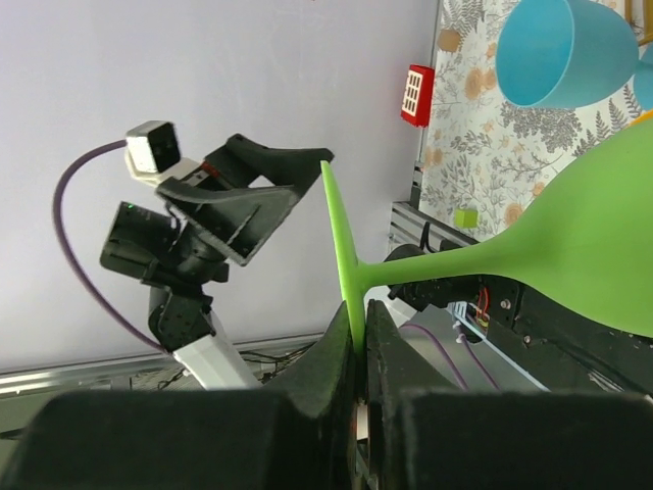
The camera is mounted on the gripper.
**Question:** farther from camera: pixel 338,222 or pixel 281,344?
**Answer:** pixel 281,344

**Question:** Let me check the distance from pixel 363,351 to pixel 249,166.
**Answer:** 41.2 centimetres

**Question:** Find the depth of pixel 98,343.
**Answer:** 84.8 centimetres

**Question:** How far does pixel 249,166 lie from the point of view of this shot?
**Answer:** 48.2 centimetres

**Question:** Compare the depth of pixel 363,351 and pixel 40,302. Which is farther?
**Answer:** pixel 40,302

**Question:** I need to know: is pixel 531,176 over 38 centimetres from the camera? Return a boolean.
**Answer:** true

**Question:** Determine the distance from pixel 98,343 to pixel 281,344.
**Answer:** 34.0 centimetres

